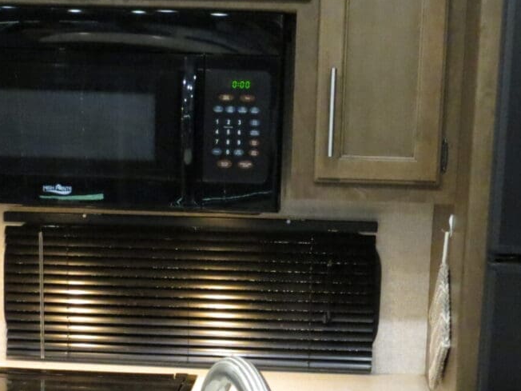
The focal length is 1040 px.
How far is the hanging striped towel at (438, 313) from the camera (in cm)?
241.6
